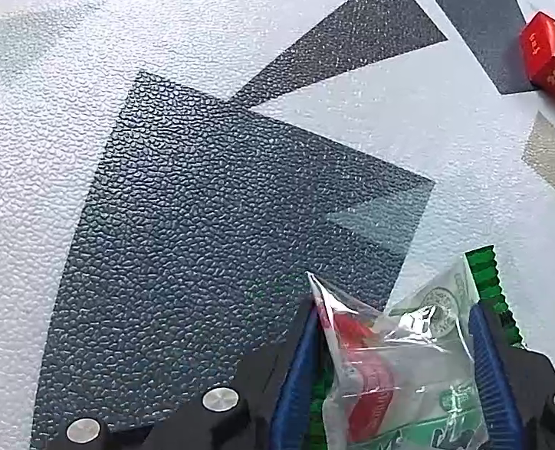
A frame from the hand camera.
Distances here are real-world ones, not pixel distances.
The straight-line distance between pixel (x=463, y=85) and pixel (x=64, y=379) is 8.3 inches.
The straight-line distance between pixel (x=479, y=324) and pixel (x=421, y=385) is 1.0 inches.
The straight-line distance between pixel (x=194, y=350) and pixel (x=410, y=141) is 4.6 inches.
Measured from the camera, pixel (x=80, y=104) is 5.9 inches away.
